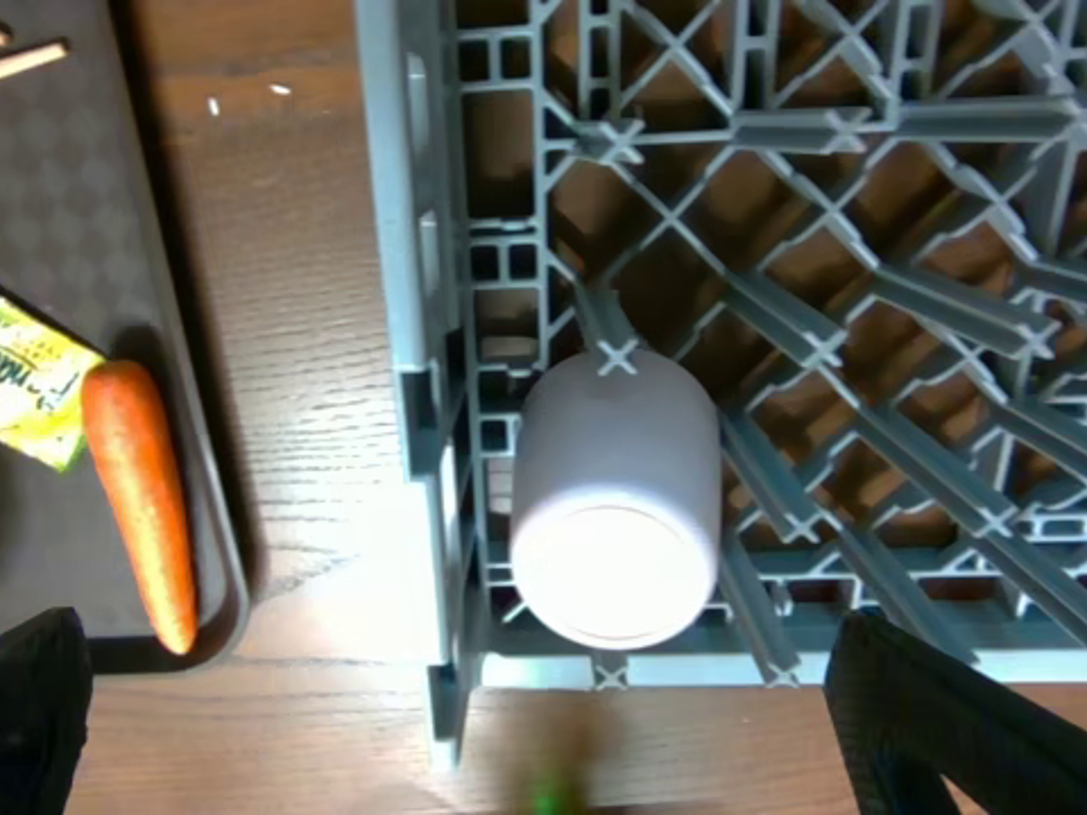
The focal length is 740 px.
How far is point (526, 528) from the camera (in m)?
0.203
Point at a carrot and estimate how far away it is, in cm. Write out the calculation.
Pixel: (125, 422)
Endpoints: (116, 517), (183, 496)
Span in the image = √((183 − 116)² + (517 − 496)²) = 70 px
True span ≈ 2.7 cm
Depth = focal length × true span / span in the image = 740 × 2.7 / 70 = 28.5 cm
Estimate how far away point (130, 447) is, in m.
0.286
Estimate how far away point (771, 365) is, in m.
0.282
